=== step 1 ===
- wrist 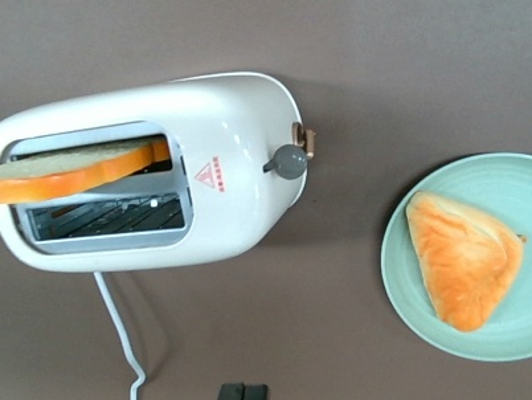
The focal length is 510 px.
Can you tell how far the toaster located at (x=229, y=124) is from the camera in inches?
13.3 inches
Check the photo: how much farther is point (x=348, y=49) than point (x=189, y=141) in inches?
4.6 inches
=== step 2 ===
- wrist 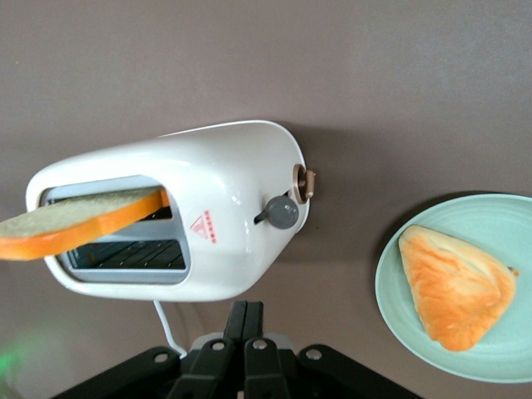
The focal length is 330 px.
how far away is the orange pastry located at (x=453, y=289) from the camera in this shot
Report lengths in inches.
11.3 inches
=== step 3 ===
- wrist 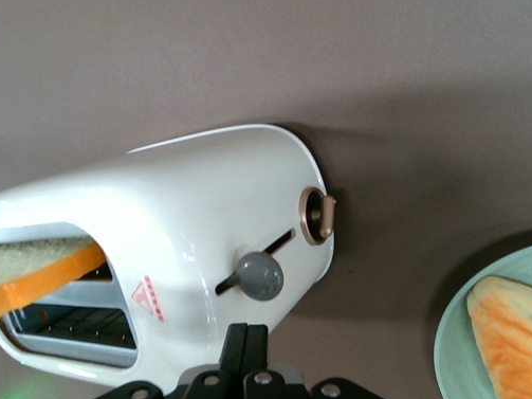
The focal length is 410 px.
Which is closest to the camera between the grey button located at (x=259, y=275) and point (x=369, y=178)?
The grey button located at (x=259, y=275)
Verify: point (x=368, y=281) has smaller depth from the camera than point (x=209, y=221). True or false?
False
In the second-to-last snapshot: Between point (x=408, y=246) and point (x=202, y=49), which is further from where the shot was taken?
Point (x=202, y=49)
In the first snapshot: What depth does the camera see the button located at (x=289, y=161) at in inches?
13.8 inches
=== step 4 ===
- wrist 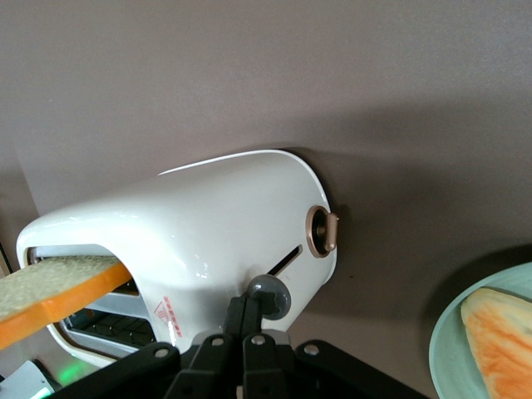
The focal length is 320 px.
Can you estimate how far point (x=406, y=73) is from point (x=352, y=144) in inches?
2.5 inches
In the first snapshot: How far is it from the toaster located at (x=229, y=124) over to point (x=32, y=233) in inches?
7.4 inches
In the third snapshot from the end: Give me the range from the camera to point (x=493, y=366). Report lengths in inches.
13.0 inches
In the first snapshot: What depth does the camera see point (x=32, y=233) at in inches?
15.8 inches
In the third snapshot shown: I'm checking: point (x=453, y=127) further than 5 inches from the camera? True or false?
True
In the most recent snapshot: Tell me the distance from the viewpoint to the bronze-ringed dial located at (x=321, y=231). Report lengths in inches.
9.4 inches
